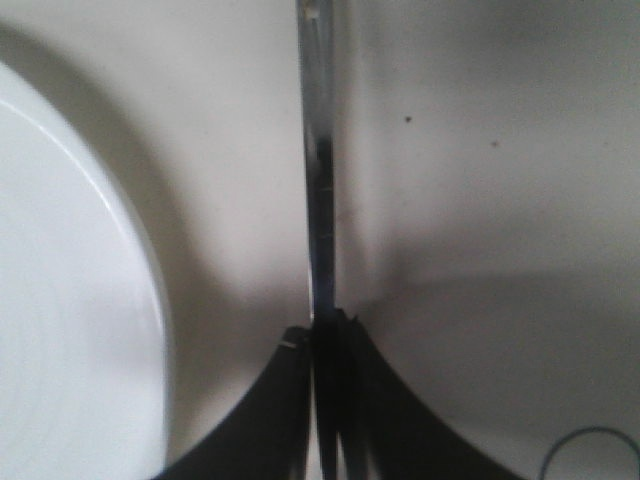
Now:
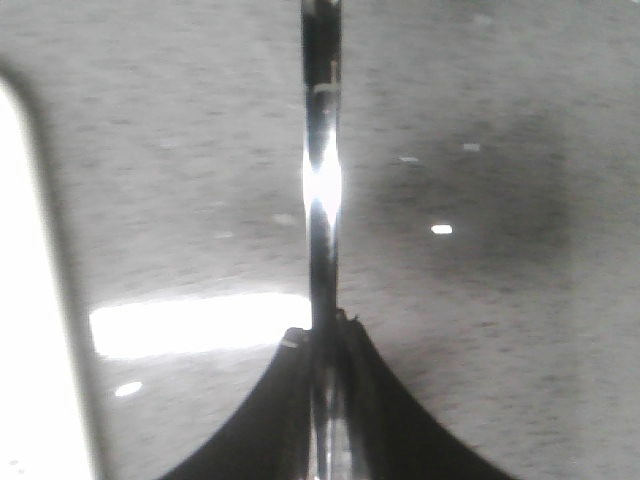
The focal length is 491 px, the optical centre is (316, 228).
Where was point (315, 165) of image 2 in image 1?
moved
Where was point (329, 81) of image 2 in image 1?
moved
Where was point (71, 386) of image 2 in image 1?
out of view
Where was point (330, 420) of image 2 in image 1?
moved
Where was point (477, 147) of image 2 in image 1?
out of view
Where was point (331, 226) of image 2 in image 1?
moved
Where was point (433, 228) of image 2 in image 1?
out of view
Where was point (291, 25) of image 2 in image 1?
out of view
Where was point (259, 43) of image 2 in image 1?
out of view
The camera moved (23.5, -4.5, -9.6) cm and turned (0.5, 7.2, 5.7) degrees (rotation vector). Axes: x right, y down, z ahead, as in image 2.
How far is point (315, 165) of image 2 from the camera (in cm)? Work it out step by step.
In image 1: it moved, so can't triangulate
Depth ≈ 8.9 cm
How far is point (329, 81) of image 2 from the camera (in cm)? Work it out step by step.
In image 1: it moved, so can't triangulate
Depth ≈ 8.1 cm
